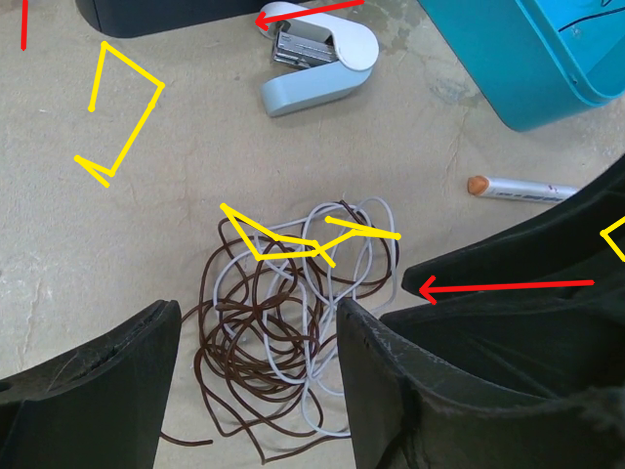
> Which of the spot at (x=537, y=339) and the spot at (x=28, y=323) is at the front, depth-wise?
The spot at (x=537, y=339).
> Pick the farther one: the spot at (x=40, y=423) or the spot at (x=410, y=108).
The spot at (x=410, y=108).
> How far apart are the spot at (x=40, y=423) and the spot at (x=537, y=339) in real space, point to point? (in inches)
Around 5.6 inches.
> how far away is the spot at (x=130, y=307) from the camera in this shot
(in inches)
Around 8.2 inches.
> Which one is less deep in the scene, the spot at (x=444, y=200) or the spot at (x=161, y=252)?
The spot at (x=161, y=252).
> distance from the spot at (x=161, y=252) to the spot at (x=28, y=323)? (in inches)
Around 2.8 inches.
